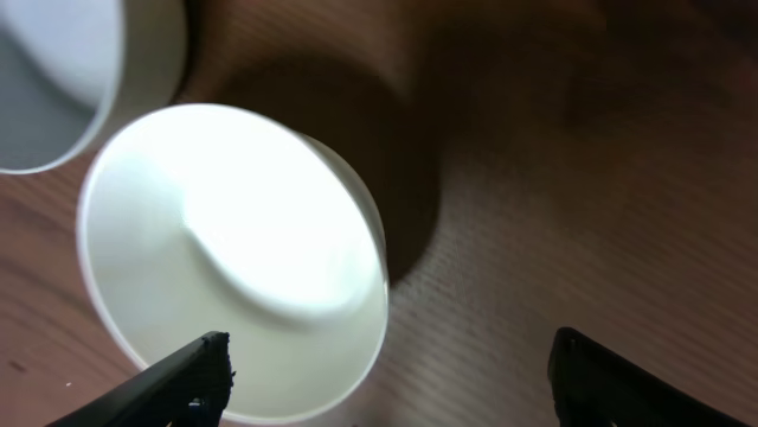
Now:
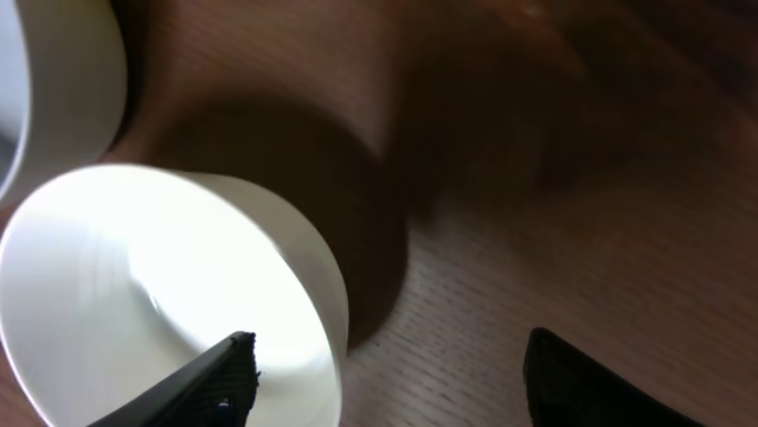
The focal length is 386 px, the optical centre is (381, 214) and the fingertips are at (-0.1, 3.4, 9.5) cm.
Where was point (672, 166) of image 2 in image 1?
[682, 113]
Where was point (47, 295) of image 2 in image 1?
[119, 236]
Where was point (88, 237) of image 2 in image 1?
[150, 182]
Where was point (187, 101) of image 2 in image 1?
[241, 59]
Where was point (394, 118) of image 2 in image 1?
[429, 71]
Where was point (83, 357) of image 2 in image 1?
[146, 295]
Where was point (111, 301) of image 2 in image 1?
[167, 249]
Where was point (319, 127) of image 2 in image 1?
[360, 81]
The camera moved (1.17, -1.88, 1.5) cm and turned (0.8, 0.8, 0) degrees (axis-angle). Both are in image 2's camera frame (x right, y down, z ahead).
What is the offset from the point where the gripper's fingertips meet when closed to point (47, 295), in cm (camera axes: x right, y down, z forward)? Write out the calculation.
In image 1: (119, 236)
Lens distortion: small
Without the rotation = (119, 236) rotated by (-0.8, -0.8, 0) degrees = (111, 242)
Shift in x = 111 − 47 = 64 px
Pixels from centre = 111 − 381 = -270 px
Depth = (focal length × move right − pixels from centre × move ahead) / shift = (386 × 1.17 − (-270) × 1.5) / 64 = (451.62 − (-405)) / 64 = 856.62 / 64 = 13.4 cm
Right of the camera ≈ -11.8 cm
Down from the camera ≈ 2.9 cm
From the fingertips = (right, down, depth) − fingertips = (-11.8, 2.9, 13.4) − (-0.1, 3.4, 9.5) = (-11.7, -0.5, 3.9) cm
If I closed now, would that point be between the fingertips? no
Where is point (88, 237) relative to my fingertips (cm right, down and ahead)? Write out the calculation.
In image 1: (150, 182)
Lens distortion: small
Without the rotation = (150, 182) rotated by (-0.8, -0.8, 0) degrees = (143, 187)
Shift in x = 143 − 88 = 55 px
Pixels from centre = 143 − 381 = -238 px
Depth = (focal length × move right − pixels from centre × move ahead) / shift = (386 × 1.17 − (-238) × 1.5) / 55 = (451.62 − (-357)) / 55 = 808.62 / 55 = 14.7 cm
Right of the camera = (x − centre x) × depth / focal length = (88 − 381) × 14.7 / 386 = -11.2 cm
Down from the camera = (y − centre y) × depth / focal length = (237 − 214) × 14.7 / 386 = 0.9 cm
From the fingertips = (right, down, depth) − fingertips = (-11.2, 0.9, 14.7) − (-0.1, 3.4, 9.5) = (-11.1, -2.5, 5.2) cm
If I closed now, would that point be between the fingertips? no
